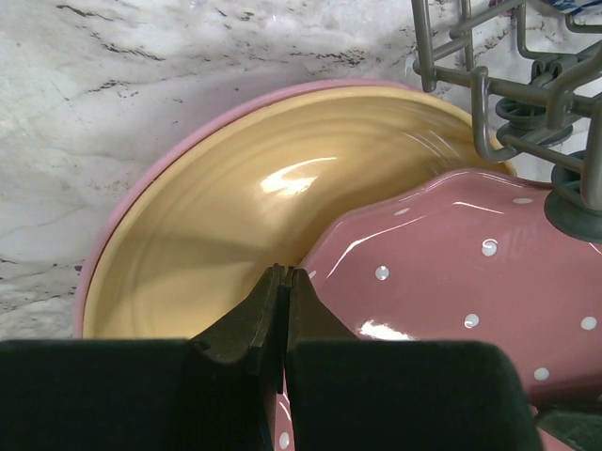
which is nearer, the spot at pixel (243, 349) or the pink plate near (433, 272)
the spot at pixel (243, 349)
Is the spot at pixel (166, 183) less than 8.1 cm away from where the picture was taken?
no
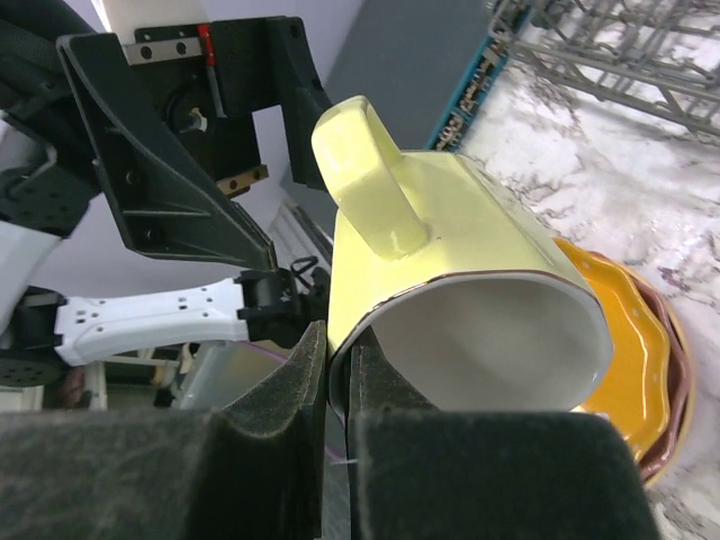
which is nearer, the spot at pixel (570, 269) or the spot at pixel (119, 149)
the spot at pixel (570, 269)
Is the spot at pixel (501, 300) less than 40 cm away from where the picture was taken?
yes
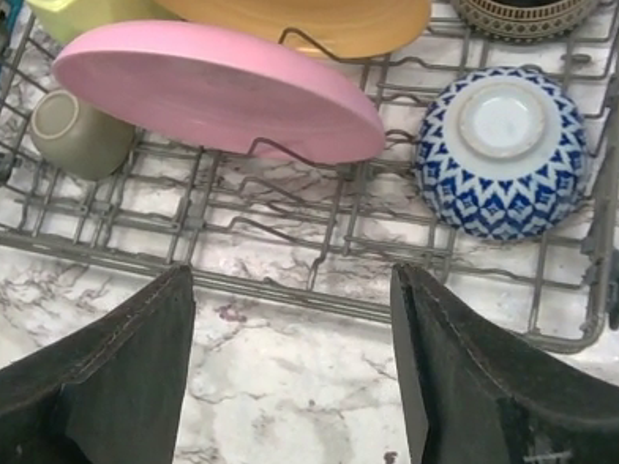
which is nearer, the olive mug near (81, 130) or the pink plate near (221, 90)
the pink plate
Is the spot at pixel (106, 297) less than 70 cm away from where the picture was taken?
yes
